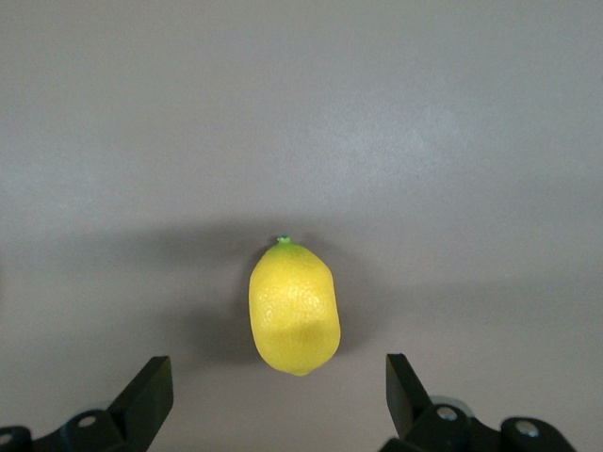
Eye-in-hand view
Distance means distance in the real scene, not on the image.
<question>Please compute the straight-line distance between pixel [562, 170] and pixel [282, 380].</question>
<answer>The distance is about 26.0 centimetres.</answer>
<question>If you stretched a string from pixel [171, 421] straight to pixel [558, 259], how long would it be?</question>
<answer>I'd say 32.1 centimetres.</answer>
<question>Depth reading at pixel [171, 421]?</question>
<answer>That's 28.6 centimetres.</answer>
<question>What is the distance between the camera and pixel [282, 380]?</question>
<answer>28.1 centimetres.</answer>
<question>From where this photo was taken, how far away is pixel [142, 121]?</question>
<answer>Somewhere near 26.4 centimetres.</answer>
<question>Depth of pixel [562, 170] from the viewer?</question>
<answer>That's 26.1 centimetres.</answer>
